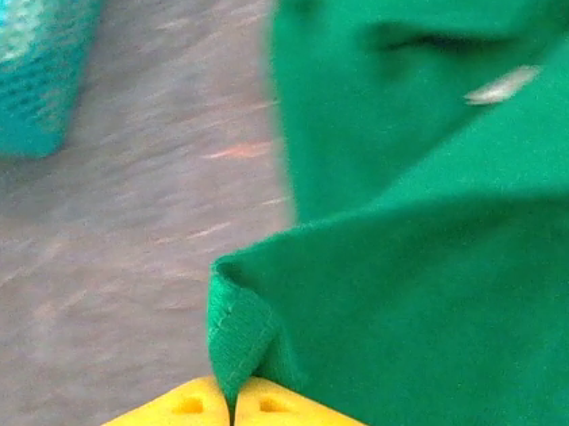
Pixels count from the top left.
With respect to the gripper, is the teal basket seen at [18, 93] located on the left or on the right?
The lateral correction needed for the teal basket seen at [18, 93] is to the left.
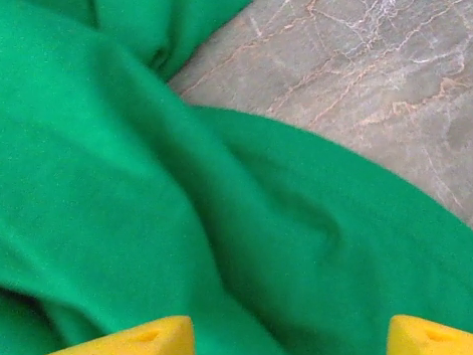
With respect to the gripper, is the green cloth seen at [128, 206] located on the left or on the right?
The lateral correction needed for the green cloth seen at [128, 206] is to the left.
